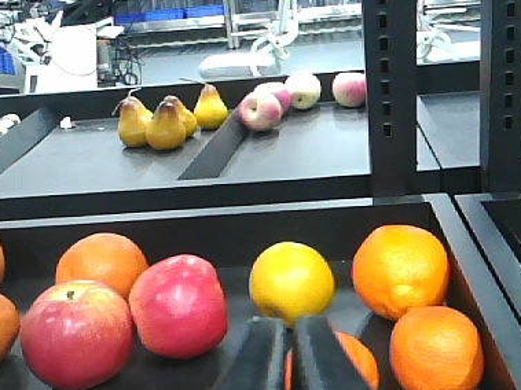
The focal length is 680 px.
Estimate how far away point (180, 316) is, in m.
0.592
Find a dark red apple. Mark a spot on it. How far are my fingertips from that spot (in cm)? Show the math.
Where the fingertips would meet: pixel (288, 366), depth ≈ 12.0 cm
Dark red apple: pixel (77, 328), depth ≈ 57.0 cm
Forward = object depth - fingertip depth = 57.0 - 12.0 = 45.0 cm
Right of the fingertips ≈ -17.5 cm
Down from the fingertips ≈ 8.1 cm
Total distance = √(forward² + right² + down²) = √(45.0² + (-17.5)² + 8.1²) = 49.0 cm
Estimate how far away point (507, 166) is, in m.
0.780
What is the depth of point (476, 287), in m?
0.583
